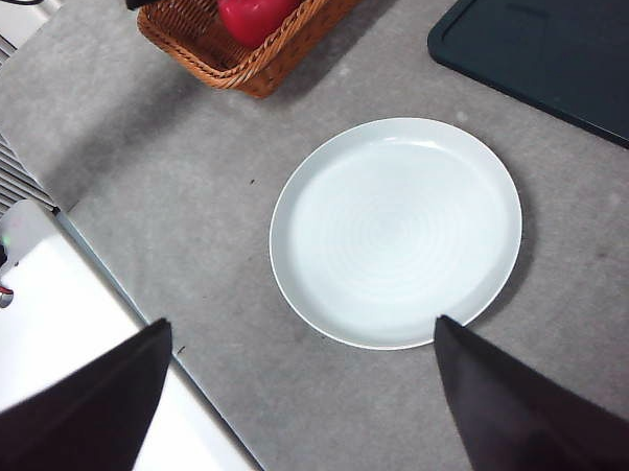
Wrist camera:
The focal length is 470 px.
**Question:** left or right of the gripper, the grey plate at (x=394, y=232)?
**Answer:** Confirmed: right.

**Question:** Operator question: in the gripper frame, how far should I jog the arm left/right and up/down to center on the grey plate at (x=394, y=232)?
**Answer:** Move 6.9 cm right and 6.7 cm down.

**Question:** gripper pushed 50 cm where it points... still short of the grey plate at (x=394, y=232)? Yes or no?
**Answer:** no

